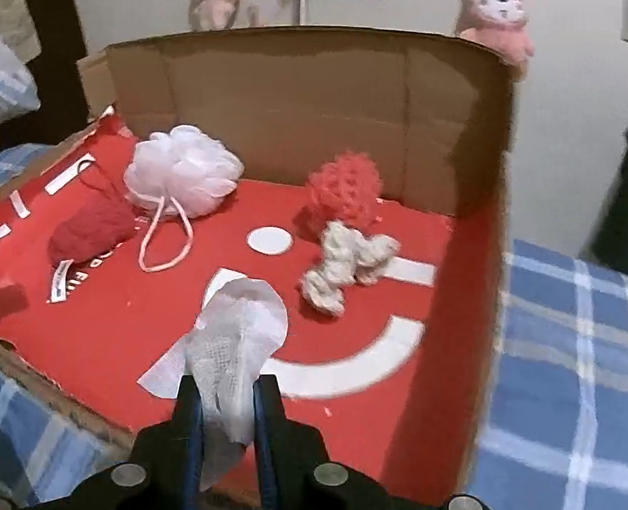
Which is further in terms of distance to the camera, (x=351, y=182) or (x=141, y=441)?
(x=351, y=182)

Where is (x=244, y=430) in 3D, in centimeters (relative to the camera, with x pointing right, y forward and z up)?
(-1.6, 10.1, -4.3)

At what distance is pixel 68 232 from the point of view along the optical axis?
0.973ft

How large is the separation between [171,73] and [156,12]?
1.159 meters

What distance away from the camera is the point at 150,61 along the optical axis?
1.153 ft

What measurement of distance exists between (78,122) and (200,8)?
2.455ft

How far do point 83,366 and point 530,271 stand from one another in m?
0.309

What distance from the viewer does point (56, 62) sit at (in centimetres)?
129.8

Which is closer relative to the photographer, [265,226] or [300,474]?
[300,474]

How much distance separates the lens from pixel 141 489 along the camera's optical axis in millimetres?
67

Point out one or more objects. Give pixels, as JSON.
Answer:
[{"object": "white mesh cloth", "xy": [240, 344]}]

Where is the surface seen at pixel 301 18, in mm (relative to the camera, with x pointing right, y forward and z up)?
(-7, 1022, 612)

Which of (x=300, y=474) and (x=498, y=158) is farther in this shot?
(x=498, y=158)

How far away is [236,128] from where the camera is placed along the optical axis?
36.8 cm

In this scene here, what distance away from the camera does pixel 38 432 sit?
186 mm

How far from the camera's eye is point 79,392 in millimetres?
213

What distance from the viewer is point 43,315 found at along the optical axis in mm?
264

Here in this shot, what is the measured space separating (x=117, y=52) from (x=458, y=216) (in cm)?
33.8
